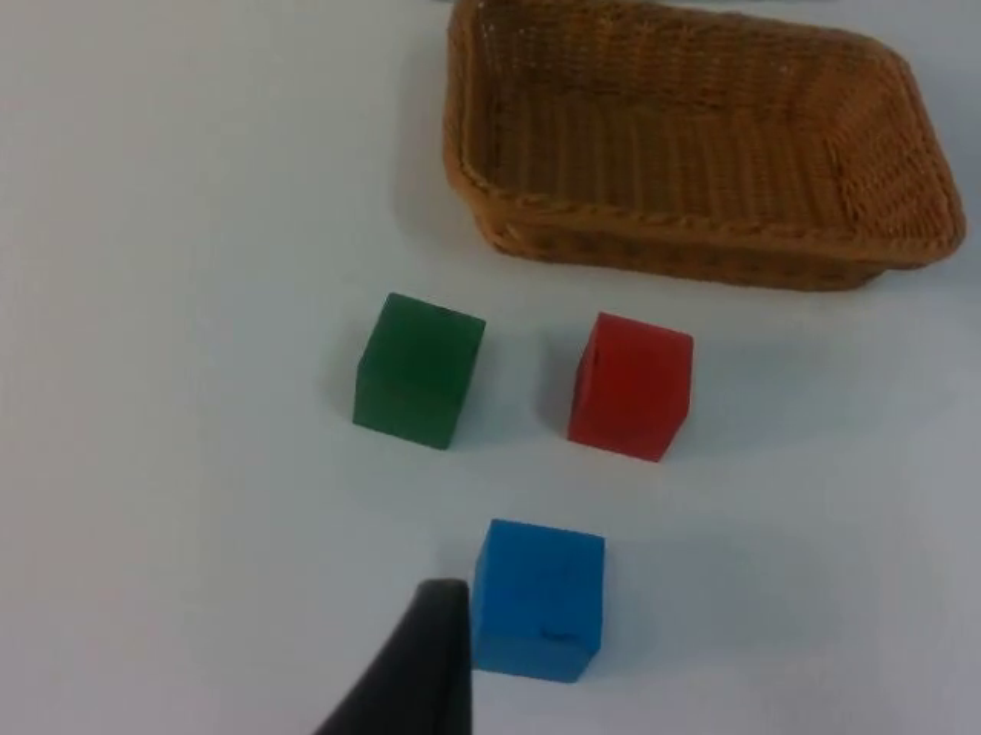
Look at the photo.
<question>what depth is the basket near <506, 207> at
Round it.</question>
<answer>It's 0.48m away.</answer>
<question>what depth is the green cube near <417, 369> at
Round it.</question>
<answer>It's 0.43m away.</answer>
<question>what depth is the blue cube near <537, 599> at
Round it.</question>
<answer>It's 0.38m away.</answer>
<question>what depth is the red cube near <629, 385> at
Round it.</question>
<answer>It's 0.45m away.</answer>
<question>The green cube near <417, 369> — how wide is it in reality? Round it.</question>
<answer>About 0.05m.</answer>
